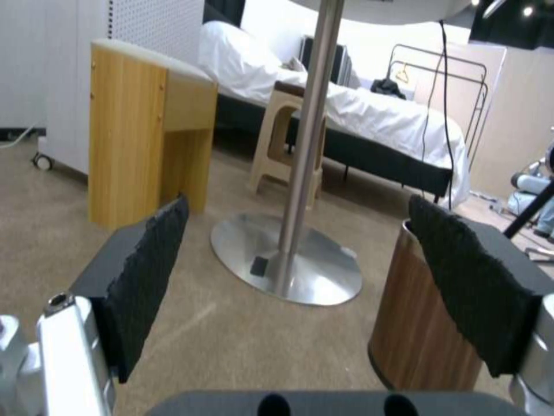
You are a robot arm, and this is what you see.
Input: Tell me how far into the scene point (465,117) sits, measured from the camera. [centimeters] Answer in JSON.
Output: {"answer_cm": 435.0}
Input: What is the depth value of point (414,324) (centimeters)? Answer in JSON.
Output: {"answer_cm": 55.7}
Input: Tell me the distance from the viewpoint to point (12,145). [centimeters] Answer in JSON.
Output: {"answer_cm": 123.8}
Input: Depth estimate for point (333,376), please. [centimeters] Answer in JSON.
Output: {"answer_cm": 59.6}
